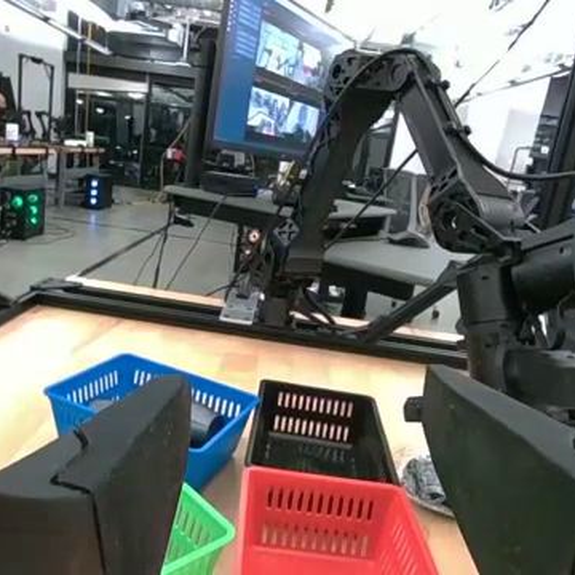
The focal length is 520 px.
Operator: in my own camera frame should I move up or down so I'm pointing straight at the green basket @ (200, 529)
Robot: Down
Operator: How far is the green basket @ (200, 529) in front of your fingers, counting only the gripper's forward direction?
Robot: 0.148 meters
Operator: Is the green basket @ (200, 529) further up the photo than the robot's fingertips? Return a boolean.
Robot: False
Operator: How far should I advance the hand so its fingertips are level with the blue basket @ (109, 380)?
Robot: 0.344 meters
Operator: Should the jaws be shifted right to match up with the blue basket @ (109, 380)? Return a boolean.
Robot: False
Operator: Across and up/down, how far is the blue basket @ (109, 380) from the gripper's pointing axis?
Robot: Left by 0.154 meters, down by 0.195 meters
